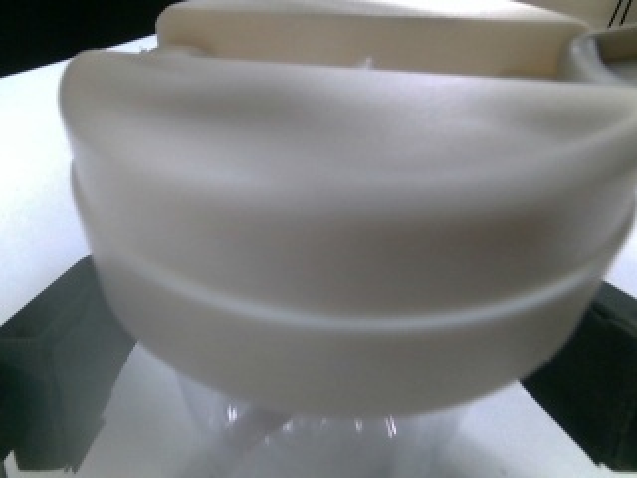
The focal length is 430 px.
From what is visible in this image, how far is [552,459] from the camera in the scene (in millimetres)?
136

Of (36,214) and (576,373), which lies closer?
(576,373)

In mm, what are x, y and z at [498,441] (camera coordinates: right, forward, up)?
(55, 139, -63)

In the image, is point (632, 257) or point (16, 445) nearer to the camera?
point (16, 445)

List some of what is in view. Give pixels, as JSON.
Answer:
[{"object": "cream lid", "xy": [355, 200]}]

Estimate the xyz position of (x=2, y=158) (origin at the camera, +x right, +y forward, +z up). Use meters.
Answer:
(-0.199, 0.254, 0.051)

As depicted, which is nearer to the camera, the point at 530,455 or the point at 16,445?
the point at 16,445

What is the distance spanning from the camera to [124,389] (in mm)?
142

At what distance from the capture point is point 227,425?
0.447 feet

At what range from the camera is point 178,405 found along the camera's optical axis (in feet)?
0.459

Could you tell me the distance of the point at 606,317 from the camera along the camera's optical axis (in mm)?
71

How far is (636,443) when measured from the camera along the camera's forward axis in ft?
0.226

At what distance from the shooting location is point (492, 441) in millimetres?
139

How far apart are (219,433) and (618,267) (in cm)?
18.3

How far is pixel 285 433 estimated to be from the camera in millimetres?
136

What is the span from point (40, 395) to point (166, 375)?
0.312 ft

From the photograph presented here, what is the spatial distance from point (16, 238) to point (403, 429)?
193 millimetres

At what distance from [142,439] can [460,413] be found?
0.102 metres
